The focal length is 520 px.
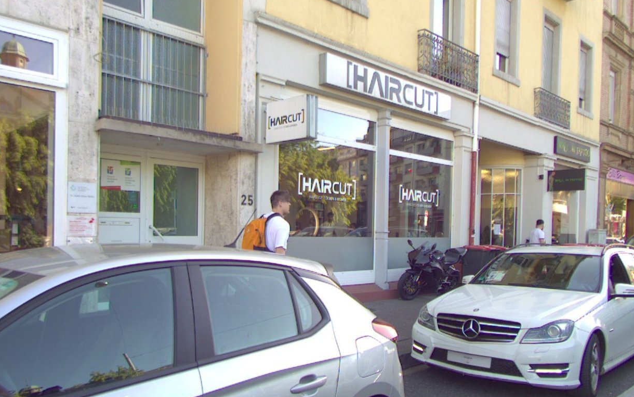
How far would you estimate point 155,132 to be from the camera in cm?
644

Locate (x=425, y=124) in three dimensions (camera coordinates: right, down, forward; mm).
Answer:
(2314, -1523, 11640)

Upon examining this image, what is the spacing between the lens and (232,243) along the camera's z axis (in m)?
2.84

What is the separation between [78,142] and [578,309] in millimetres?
5602

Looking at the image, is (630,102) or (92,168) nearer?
(92,168)

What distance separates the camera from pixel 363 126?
33.4 ft

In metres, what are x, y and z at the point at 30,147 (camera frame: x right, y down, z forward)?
(-4.08, -0.71, 7.03)

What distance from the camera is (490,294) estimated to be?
5.59 meters

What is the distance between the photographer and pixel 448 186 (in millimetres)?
12720

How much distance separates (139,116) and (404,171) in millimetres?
9592

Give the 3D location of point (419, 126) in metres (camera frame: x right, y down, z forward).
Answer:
(2.16, -1.47, 11.48)

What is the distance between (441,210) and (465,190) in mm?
711

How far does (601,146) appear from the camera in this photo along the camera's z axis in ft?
63.5

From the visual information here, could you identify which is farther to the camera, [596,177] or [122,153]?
[596,177]

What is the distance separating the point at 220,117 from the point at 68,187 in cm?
281

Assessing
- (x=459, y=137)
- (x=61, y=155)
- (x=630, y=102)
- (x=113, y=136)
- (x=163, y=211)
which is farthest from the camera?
(x=630, y=102)

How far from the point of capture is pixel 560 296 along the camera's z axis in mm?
5387

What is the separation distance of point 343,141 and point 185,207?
3101 mm

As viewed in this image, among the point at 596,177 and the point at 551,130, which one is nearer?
the point at 551,130

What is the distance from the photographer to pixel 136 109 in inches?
291

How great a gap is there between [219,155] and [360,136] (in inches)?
124

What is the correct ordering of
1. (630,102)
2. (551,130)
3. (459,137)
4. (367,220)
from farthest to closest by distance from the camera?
(630,102) → (551,130) → (459,137) → (367,220)

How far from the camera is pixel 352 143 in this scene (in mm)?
9845
